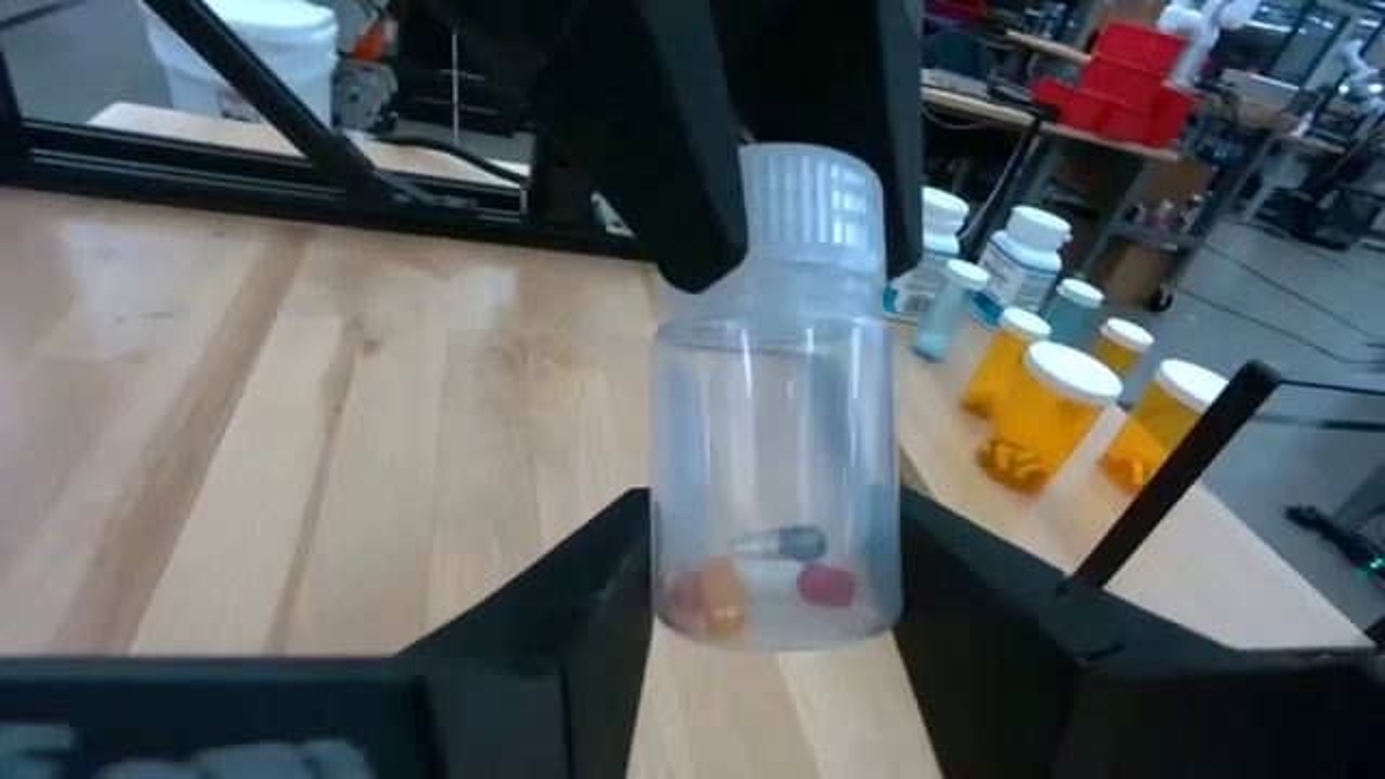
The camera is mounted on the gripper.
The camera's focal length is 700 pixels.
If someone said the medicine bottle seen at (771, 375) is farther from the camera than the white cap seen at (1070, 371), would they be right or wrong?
wrong

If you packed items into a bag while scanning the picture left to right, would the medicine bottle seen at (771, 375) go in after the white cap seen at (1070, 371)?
no

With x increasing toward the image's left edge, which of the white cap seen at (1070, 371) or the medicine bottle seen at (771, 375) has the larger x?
the medicine bottle

